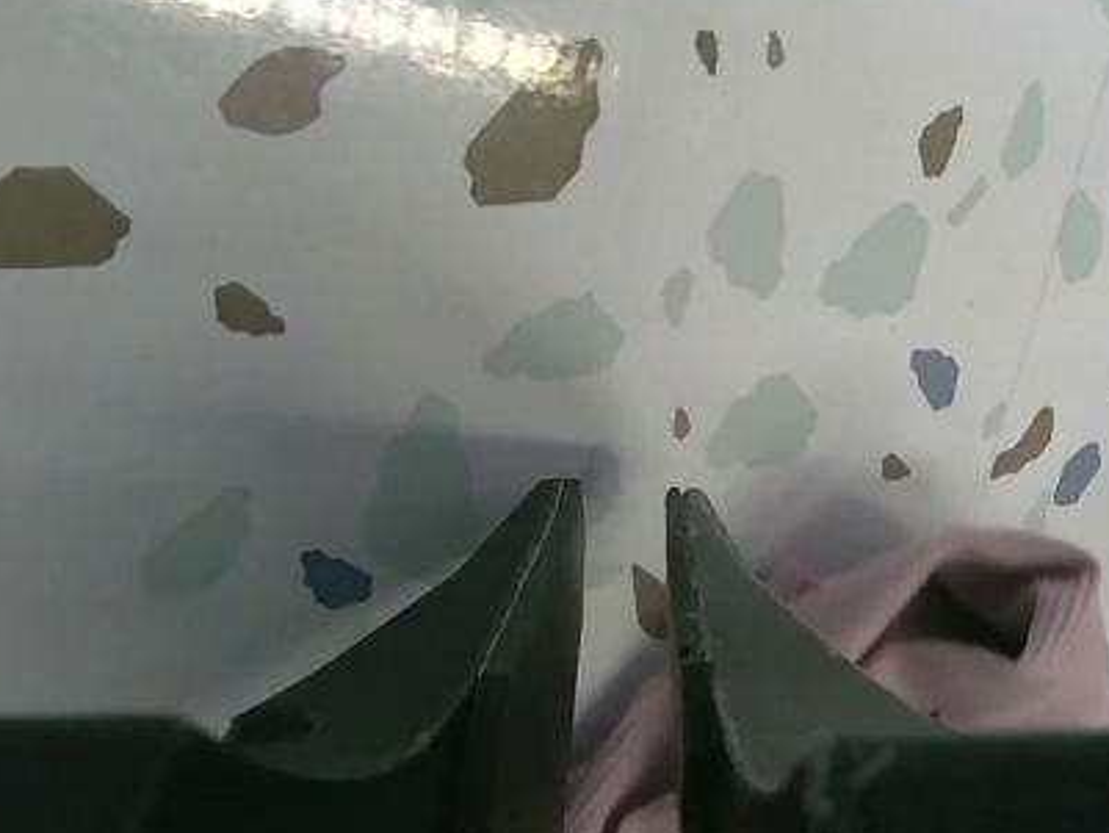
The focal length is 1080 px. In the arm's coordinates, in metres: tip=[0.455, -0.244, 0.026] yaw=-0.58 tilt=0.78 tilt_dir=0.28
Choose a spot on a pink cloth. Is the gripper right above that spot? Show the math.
Pink cloth: pixel (880, 610)
Spot straight below the gripper: (585, 479)
Gap right in the picture ≈ 0.051 m
Gap up in the picture ≈ -0.032 m
Picture right, in the arm's axes = (cos(yaw), sin(yaw)) = (cos(-0.58), sin(-0.58)) = (0.836, -0.548)
Picture up, in the arm's axes = (-sin(yaw), cos(yaw)) = (0.548, 0.836)
Move = gap right · picture right + gap up · picture up = 0.051 · (0.836, -0.548) + (-0.032) · (0.548, 0.836) = (0.025, -0.055) m
Target = tip + move = (0.455, -0.244) + (0.025, -0.055) = (0.480, -0.299) m
Length of the move = √(0.025² + (-0.055)²) = 0.060 m
Lined up (within 0.02 m)? 0.060 ≥ 0.02, so no
